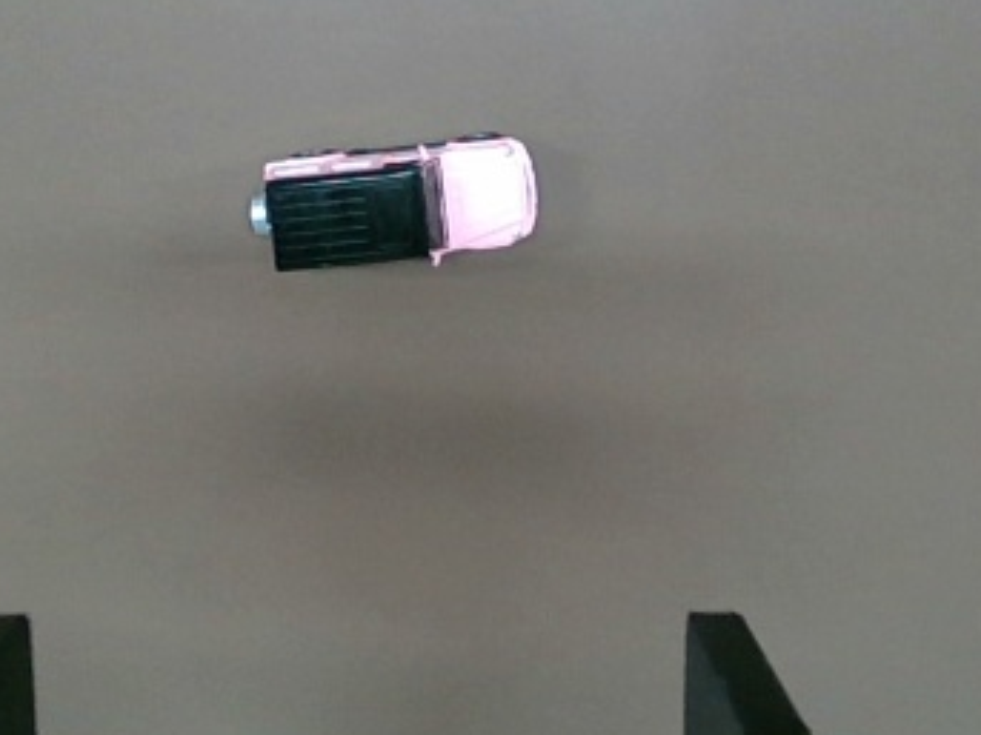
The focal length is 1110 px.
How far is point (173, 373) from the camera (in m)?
0.562
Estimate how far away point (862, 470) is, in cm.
55.6
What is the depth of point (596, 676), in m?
0.581
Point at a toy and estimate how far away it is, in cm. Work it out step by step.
Position in the image: (338, 207)
Edges: (253, 220), (532, 191)
Size in the image = sqrt((532 - 253)^2 + (220 - 191)^2) = 281 px
Actual size ≈ 12.8 cm
Distance = focal length * actual size / size in the image = 1110 * 12.8 / 281 = 50.6 cm
